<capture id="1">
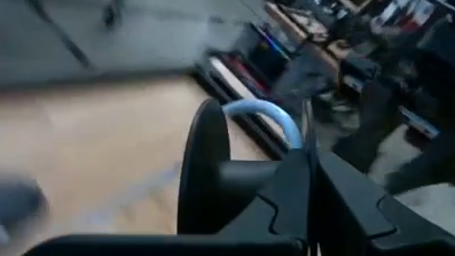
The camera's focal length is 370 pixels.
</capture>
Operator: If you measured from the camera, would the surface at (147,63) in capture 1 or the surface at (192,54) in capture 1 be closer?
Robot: The surface at (147,63) in capture 1.
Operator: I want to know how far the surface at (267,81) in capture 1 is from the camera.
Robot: About 2.34 metres.
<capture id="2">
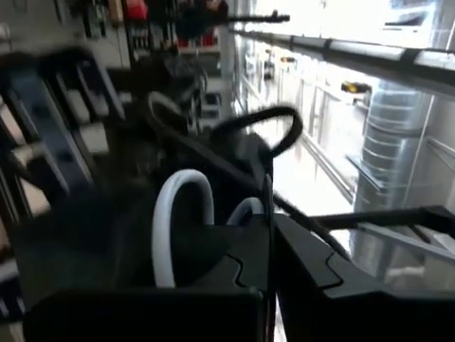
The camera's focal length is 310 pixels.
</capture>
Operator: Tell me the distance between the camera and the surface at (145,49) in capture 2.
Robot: About 2.67 metres.
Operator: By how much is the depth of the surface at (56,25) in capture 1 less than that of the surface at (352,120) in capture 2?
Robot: 1.62 metres.
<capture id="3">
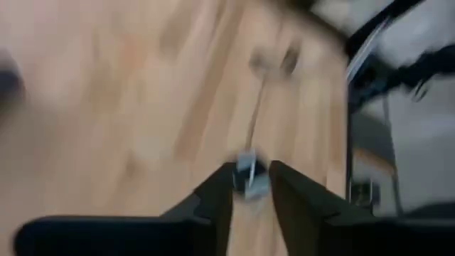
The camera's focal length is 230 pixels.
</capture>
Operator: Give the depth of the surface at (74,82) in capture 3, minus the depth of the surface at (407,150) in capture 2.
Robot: -2.25 metres.
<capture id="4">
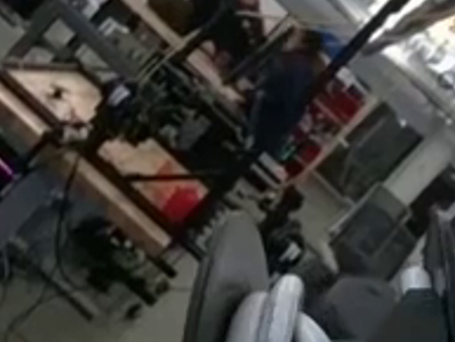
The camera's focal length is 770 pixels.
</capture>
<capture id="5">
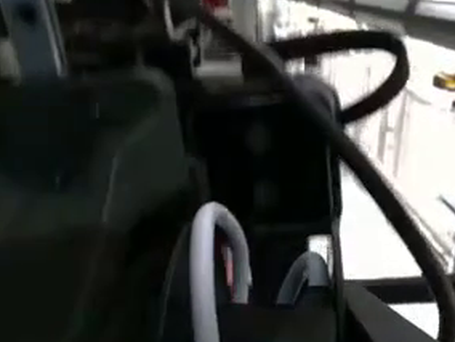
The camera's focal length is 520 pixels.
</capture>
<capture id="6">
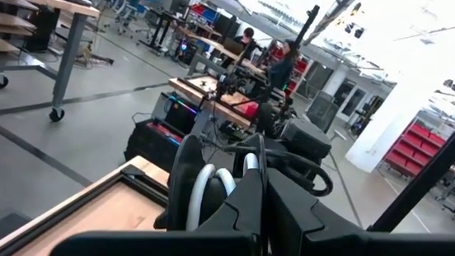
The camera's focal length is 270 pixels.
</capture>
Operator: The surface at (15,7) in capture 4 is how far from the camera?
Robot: About 5.31 metres.
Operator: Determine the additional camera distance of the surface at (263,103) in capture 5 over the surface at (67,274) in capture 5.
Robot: About 0.05 metres.
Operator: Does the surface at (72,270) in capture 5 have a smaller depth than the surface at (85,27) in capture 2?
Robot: Yes.
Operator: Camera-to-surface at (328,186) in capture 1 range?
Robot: About 0.08 metres.
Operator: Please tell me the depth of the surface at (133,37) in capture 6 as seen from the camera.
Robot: About 5.86 metres.
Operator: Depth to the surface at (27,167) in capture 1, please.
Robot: About 0.45 metres.
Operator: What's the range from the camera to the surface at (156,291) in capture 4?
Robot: About 3.79 metres.
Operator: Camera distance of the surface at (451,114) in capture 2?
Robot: About 2.30 metres.
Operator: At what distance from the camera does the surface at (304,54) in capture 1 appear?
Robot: About 2.24 metres.
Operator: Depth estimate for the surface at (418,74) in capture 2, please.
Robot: About 1.59 metres.
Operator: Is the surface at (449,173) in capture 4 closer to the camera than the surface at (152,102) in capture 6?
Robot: No.
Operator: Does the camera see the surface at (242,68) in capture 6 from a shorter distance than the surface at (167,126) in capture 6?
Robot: No.
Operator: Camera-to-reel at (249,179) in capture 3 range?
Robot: About 0.37 metres.
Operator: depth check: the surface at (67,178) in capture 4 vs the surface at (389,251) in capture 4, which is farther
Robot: The surface at (389,251) in capture 4.
